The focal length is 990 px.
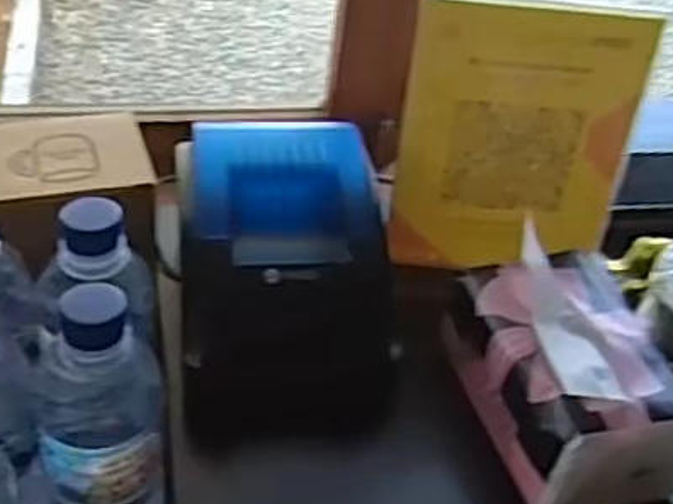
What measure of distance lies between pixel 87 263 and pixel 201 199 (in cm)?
9.9

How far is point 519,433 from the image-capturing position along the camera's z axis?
55.3cm

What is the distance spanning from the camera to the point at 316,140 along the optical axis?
62.1 centimetres

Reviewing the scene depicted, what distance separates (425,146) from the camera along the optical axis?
0.638 meters

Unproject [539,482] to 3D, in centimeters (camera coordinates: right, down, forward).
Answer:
(10.7, 12.1, 53.9)

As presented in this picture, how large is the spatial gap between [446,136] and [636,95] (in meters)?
0.119

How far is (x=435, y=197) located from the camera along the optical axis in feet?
2.154

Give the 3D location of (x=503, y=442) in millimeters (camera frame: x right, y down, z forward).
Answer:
(94, 105, 567)

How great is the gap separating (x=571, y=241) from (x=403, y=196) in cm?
12.0

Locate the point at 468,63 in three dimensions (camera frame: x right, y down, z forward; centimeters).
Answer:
(8.0, -11.6, 60.1)

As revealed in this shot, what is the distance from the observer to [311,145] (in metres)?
0.619

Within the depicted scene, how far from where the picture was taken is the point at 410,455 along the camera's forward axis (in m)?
0.621

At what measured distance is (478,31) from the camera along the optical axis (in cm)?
58.6

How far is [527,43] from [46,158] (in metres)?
0.297

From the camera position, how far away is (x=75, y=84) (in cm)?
279.9

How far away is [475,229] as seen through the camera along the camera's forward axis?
0.686 meters

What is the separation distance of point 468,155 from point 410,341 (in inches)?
4.96

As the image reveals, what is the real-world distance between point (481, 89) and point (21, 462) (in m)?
0.343
